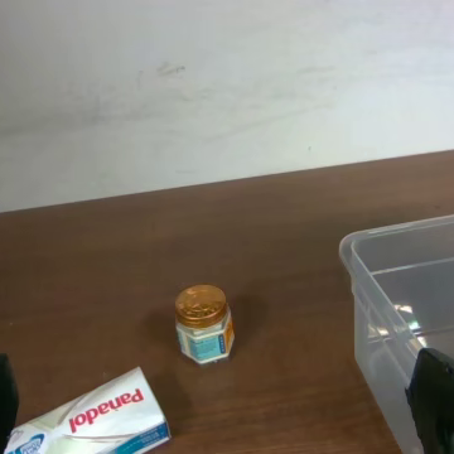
1. With x increasing rightward, is the step dx from the image centre to the box at x=110, y=421 positive?
no
2. If you covered the right half of this photo with your hand, would most of the box at x=110, y=421 still be visible?
yes
